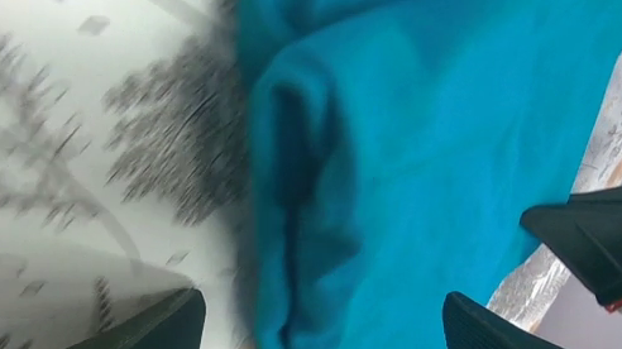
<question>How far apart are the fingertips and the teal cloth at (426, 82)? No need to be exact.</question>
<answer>roughly 7 cm</answer>
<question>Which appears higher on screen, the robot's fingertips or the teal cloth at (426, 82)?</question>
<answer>the teal cloth at (426, 82)</answer>
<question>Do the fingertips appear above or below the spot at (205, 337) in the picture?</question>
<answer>above</answer>
